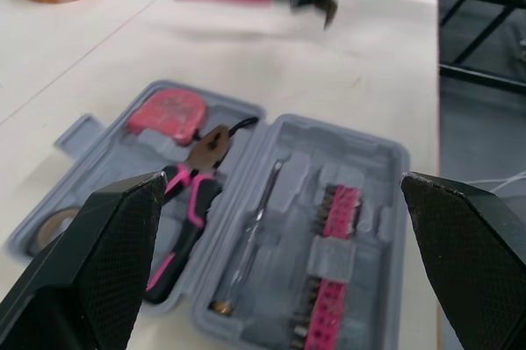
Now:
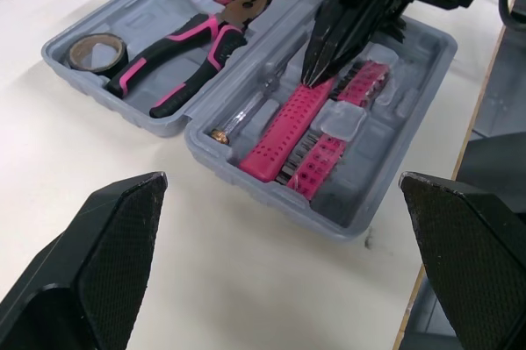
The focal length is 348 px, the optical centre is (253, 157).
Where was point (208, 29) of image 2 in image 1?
[181, 182]
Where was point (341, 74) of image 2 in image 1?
[316, 202]
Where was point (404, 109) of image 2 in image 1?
[385, 231]
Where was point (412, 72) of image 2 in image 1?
[377, 185]
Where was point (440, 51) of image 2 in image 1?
[396, 161]
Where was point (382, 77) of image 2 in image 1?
[357, 203]
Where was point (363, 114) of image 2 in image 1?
[352, 247]
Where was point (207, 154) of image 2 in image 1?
[218, 336]
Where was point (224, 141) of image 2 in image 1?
[229, 312]
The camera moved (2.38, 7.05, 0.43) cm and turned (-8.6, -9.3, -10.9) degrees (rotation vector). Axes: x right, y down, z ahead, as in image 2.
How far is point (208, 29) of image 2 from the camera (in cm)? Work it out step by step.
Same point in image 1: (181, 182)
Lens distortion: small
With the camera's turn undone = (181, 182) rotated by (8.6, 9.3, 10.9) degrees = (240, 121)
Shift in y = 121 − 29 = 92 px
Pixels from centre = 121 − 157 = -36 px
Depth = (focal length × move down − pixels from centre × move ahead) ÷ shift = (348 × 7.05 − (-36) × 0.43) ÷ 92 = (2453.4 − (-15.48)) ÷ 92 = 2468.88 ÷ 92 = 26.8 cm
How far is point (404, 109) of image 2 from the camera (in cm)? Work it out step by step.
Same point in image 1: (385, 231)
Lens distortion: small
With the camera's turn undone = (385, 231) rotated by (8.6, 9.3, 10.9) degrees = (437, 211)
Shift in y = 211 − 109 = 102 px
Pixels from centre = 211 − 157 = 54 px
Depth = (focal length × move down − pixels from centre × move ahead) ÷ shift = (348 × 7.05 − 54 × 0.43) ÷ 102 = (2453.4 − 23.22) ÷ 102 = 2430.18 ÷ 102 = 23.8 cm
